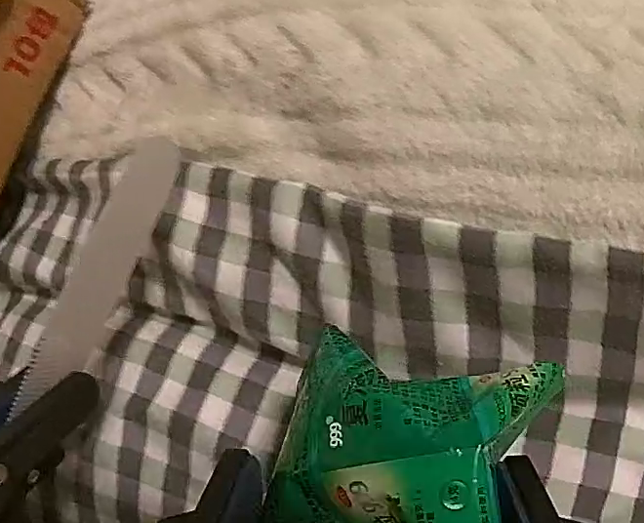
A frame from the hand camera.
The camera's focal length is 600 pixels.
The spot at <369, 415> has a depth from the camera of 10.1 centimeters.
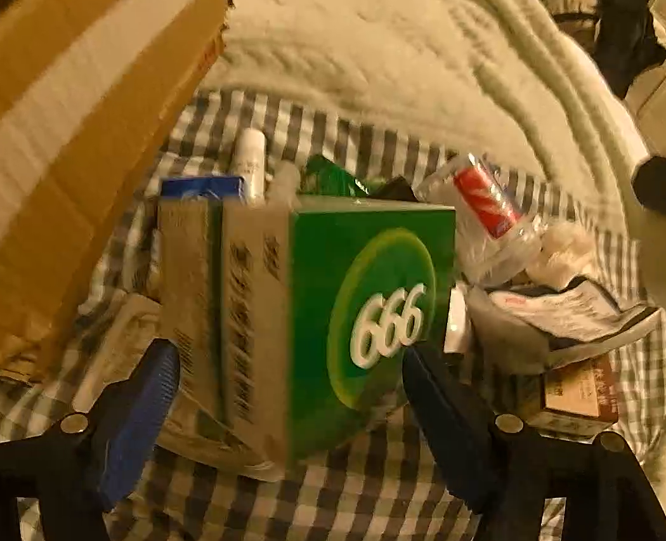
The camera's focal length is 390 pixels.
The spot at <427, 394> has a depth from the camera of 9.4 centimeters.
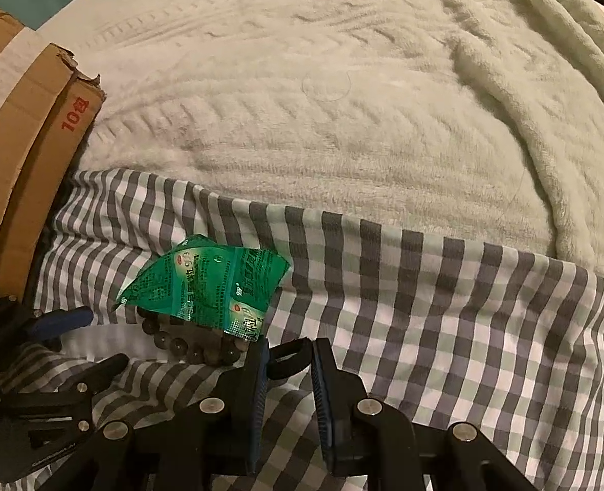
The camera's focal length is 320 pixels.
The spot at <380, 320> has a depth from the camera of 15.9 centimeters.
